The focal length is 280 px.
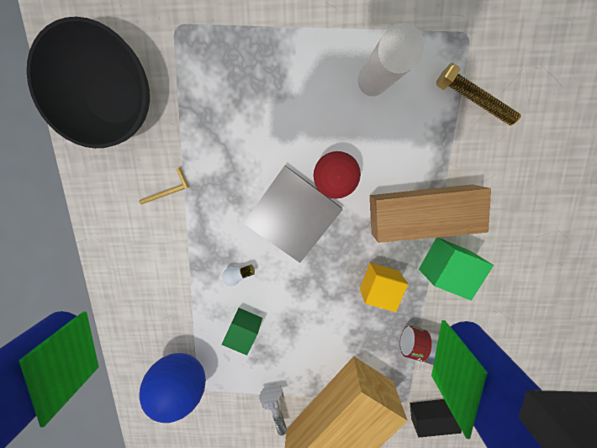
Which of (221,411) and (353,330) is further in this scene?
(221,411)

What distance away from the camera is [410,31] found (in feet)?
0.570

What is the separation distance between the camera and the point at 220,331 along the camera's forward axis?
0.325 metres

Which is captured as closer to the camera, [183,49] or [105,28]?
[105,28]

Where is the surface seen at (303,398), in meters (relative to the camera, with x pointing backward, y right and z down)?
(-0.348, 0.007, 0.219)

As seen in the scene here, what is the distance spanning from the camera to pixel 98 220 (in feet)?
0.978

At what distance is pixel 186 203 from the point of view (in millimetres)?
288

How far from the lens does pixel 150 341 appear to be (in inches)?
13.18

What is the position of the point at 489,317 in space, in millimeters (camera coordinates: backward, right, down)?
(-309, 214, 104)

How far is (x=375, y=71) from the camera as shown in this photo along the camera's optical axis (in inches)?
7.75

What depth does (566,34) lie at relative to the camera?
238 millimetres

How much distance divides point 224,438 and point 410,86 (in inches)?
18.56

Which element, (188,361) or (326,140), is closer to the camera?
(326,140)

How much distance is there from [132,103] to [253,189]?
13.8 centimetres

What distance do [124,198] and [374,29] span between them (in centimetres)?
29.1

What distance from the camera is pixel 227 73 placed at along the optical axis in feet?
0.837

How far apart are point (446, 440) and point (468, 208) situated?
1.030 ft
